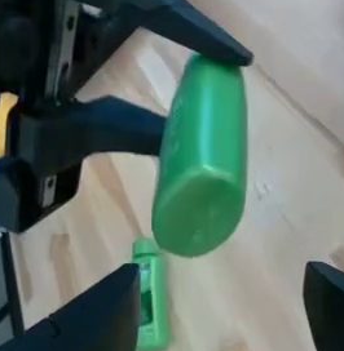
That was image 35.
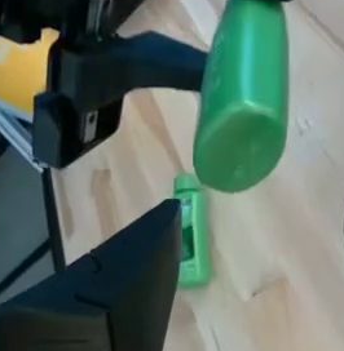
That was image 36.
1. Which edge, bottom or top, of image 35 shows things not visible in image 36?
top
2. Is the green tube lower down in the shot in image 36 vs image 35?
no
